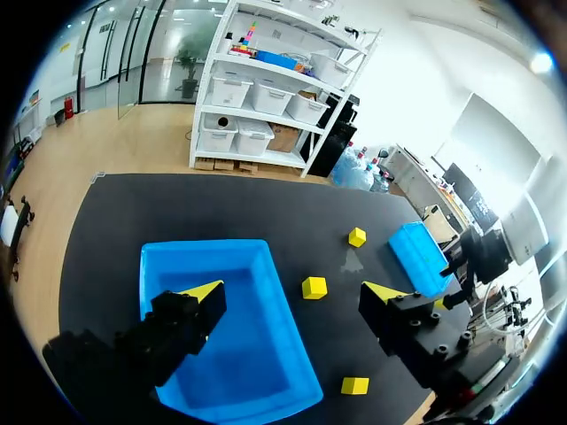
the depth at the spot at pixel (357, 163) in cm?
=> 175.4 centimetres
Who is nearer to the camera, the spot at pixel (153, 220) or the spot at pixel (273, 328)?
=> the spot at pixel (273, 328)
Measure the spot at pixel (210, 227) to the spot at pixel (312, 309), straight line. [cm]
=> 22.5 centimetres
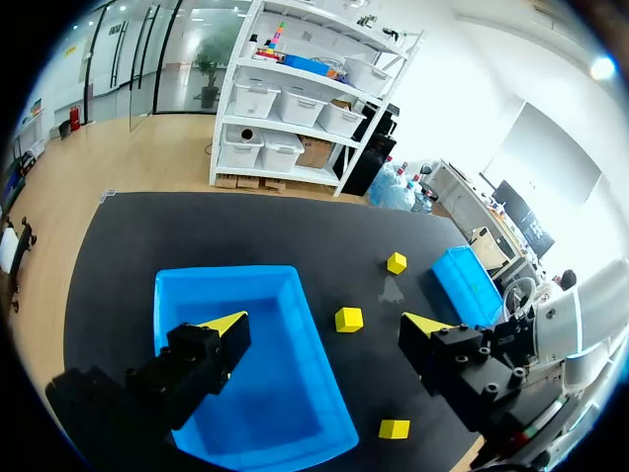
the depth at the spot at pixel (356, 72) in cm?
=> 112.2 centimetres
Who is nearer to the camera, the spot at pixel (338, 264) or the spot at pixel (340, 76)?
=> the spot at pixel (338, 264)
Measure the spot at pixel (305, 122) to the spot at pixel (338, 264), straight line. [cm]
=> 126.6 centimetres
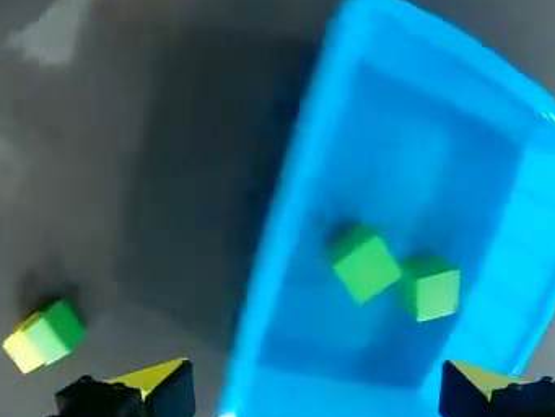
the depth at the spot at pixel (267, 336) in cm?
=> 21.6 centimetres
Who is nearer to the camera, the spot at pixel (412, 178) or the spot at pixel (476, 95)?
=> the spot at pixel (476, 95)
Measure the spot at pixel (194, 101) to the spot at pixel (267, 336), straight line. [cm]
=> 15.3 centimetres
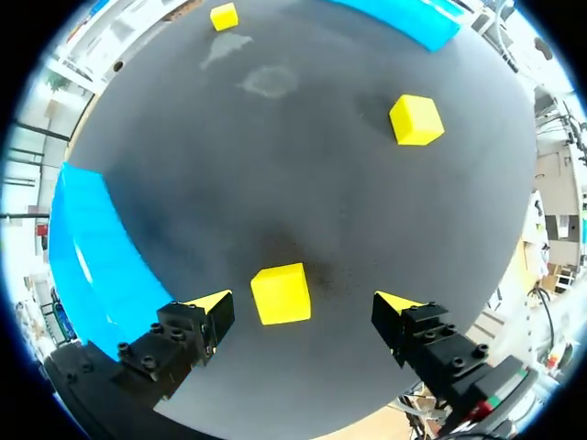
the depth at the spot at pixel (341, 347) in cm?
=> 13.7 centimetres
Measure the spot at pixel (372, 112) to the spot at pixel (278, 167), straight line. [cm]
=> 9.2 centimetres
